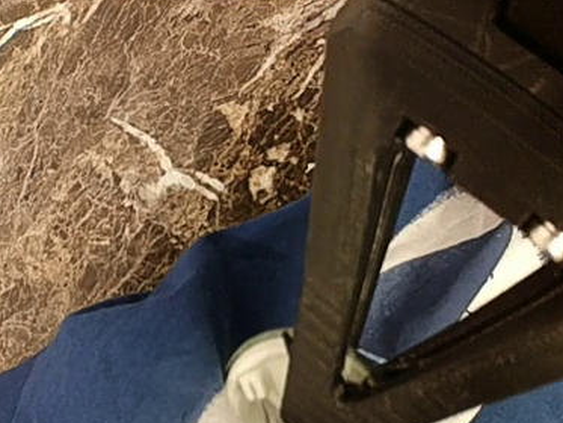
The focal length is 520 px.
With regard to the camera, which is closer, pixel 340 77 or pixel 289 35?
pixel 340 77

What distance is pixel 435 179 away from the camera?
18.8cm

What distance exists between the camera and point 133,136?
0.24 m

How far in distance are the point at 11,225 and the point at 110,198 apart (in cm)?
5.8

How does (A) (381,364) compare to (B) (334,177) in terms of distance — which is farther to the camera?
(A) (381,364)

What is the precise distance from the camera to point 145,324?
159mm

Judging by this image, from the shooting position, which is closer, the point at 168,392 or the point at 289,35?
the point at 168,392

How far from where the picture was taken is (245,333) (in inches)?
6.58

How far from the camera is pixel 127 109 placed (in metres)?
0.24

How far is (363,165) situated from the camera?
0.237ft

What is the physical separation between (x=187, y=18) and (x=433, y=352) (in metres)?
0.22

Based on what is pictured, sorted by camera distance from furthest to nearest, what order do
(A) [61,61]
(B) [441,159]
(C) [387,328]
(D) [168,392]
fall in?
(A) [61,61], (C) [387,328], (D) [168,392], (B) [441,159]

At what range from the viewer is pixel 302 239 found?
0.19m

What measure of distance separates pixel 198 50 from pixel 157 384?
165mm

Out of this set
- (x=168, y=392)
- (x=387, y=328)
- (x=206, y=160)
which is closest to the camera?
(x=168, y=392)

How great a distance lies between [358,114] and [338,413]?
55mm

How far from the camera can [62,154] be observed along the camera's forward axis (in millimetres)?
243

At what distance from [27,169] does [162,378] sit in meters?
0.15

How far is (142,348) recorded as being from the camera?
152 mm

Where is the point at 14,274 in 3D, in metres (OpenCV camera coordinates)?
(-0.133, 0.029, 0.233)

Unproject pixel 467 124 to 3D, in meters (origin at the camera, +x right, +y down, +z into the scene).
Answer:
(0.023, -0.011, 0.061)

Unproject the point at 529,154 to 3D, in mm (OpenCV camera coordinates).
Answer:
(30, -7, 57)

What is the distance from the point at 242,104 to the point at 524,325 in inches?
7.28
